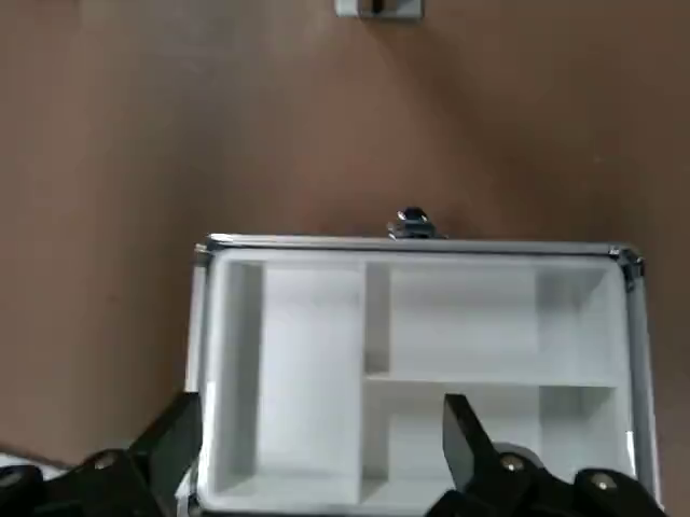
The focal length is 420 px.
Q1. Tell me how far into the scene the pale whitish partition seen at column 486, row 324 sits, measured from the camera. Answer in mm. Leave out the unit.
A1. 260

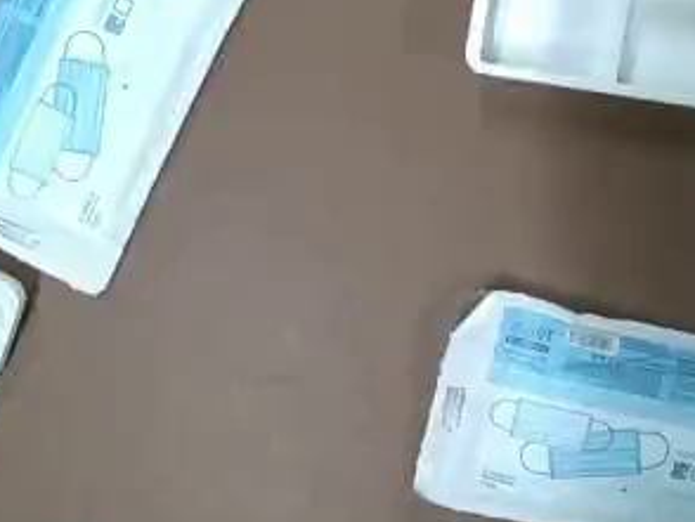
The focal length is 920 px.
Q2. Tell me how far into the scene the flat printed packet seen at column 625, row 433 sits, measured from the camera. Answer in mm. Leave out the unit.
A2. 559

